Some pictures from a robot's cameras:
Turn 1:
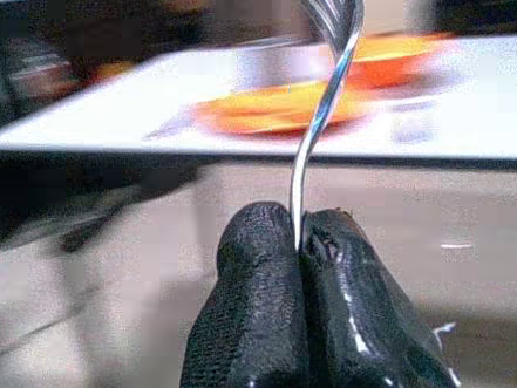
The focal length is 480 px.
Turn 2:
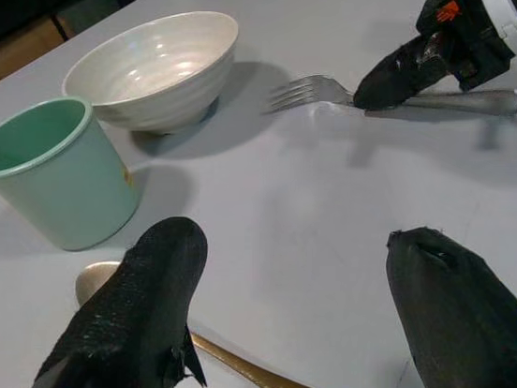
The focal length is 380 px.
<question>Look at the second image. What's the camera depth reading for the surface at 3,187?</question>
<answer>9 inches.</answer>
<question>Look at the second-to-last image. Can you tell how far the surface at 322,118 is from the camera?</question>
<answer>4 inches.</answer>
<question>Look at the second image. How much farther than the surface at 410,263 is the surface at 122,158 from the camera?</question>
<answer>10 inches.</answer>
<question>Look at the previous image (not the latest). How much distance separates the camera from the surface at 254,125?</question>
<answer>23 inches.</answer>
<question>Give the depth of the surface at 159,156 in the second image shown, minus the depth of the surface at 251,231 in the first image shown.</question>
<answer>10 inches.</answer>
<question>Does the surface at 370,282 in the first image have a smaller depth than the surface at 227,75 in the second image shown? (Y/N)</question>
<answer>Y.</answer>
